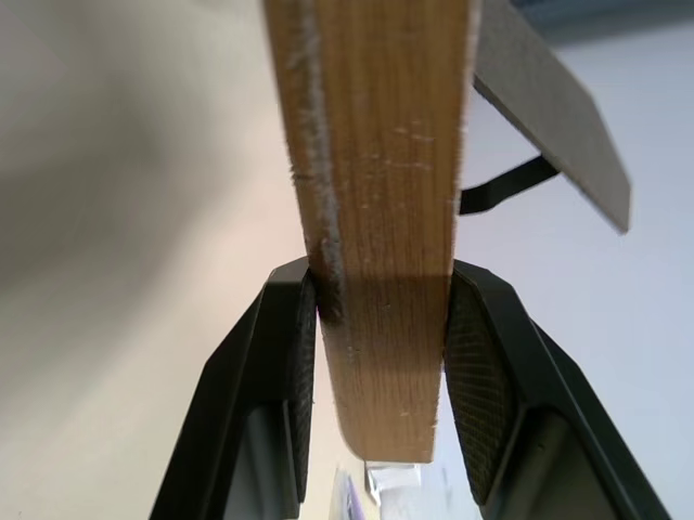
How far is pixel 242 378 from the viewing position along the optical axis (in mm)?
62

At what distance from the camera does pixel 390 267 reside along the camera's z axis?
7.7 centimetres

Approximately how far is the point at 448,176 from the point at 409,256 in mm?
16

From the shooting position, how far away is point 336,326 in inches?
3.50

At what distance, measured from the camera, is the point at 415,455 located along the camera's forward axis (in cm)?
12.4

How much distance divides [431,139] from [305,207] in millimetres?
23

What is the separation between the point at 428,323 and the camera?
84mm

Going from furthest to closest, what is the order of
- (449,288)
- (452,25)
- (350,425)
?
1. (350,425)
2. (449,288)
3. (452,25)

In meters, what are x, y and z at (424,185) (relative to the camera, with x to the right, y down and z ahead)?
(0.013, -0.012, 0.069)

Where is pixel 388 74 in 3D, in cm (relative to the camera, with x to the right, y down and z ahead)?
(0.7, -2.7, 6.1)

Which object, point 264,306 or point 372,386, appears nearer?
point 264,306

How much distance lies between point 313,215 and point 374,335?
1.21 inches

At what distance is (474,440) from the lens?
0.248ft

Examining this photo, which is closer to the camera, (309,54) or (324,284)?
(309,54)

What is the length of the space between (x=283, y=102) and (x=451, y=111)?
25 mm

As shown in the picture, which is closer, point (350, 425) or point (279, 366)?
point (279, 366)

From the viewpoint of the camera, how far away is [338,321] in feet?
0.287

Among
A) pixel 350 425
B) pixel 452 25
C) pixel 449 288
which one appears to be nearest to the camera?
pixel 452 25

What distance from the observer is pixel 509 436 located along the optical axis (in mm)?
62

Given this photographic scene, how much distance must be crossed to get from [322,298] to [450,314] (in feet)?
0.083

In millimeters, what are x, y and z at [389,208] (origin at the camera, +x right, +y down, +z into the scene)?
(8, -8, 71)

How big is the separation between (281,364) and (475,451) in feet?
0.130

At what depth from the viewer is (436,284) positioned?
0.078m
